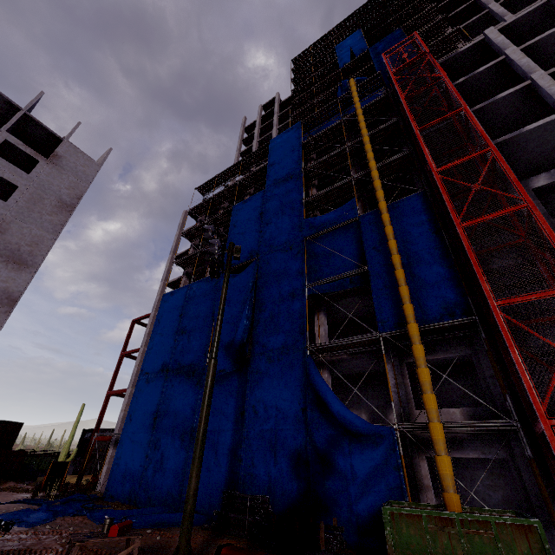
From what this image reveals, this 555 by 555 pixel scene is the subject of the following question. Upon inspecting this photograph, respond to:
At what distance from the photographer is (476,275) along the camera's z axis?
11.8m

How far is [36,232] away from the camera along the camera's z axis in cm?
2677

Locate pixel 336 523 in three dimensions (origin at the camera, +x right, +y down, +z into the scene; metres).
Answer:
(2.29, 9.46, 10.68)

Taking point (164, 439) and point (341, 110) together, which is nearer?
point (164, 439)

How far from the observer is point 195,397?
18406 mm

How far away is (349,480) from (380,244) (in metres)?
11.6

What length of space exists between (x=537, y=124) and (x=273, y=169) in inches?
748

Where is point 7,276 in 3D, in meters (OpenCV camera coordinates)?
(-23.38, -0.11, 24.02)

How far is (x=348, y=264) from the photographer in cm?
1720

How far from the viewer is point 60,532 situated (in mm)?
10984

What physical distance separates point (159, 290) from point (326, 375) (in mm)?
23484

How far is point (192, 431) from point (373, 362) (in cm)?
1181

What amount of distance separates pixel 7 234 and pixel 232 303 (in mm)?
22096

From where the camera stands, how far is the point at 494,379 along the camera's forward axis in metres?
11.7

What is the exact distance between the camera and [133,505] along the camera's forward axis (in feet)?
55.9

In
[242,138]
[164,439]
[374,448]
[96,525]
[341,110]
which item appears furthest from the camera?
[242,138]

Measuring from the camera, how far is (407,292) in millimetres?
13195

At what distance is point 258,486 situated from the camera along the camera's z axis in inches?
524

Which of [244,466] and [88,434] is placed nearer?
[244,466]

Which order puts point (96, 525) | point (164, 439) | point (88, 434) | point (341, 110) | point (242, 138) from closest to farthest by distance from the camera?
point (96, 525) → point (164, 439) → point (341, 110) → point (88, 434) → point (242, 138)

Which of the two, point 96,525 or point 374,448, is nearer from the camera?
point 374,448

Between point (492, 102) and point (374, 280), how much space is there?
15767mm

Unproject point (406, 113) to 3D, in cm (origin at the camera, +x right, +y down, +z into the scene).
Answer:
(902, -1151, 1944)
